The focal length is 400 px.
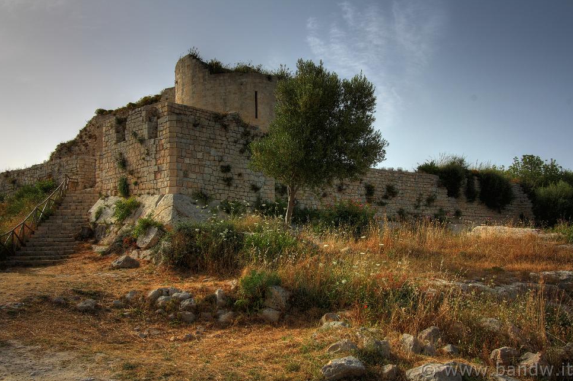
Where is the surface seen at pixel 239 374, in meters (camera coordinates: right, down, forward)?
(-0.56, 2.18, 4.71)

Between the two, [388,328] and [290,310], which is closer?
[388,328]

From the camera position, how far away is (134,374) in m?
4.59

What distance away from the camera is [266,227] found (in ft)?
35.5

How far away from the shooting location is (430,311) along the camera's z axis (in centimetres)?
615

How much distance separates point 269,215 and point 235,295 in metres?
7.14

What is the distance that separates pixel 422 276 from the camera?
25.1ft

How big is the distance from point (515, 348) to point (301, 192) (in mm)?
12298

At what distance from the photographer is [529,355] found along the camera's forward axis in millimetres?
5031

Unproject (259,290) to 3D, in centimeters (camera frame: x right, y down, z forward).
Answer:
(-48, 177, 708)

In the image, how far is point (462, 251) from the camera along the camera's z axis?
35.4ft

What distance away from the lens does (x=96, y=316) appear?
21.5 feet

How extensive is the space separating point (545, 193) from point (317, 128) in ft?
56.2

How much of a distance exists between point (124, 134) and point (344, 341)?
1288cm

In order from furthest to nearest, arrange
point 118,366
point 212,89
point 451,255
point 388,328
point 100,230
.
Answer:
point 212,89, point 100,230, point 451,255, point 388,328, point 118,366

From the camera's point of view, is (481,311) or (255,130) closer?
(481,311)

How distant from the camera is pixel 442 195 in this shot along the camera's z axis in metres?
21.7

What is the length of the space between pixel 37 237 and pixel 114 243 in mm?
3417

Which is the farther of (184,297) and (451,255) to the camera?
(451,255)

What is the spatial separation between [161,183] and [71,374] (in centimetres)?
905

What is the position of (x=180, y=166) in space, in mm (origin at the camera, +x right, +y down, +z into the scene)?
(-3507, -788, 13130)

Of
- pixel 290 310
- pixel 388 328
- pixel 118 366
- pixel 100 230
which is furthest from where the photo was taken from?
pixel 100 230

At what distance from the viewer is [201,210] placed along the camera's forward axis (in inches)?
510
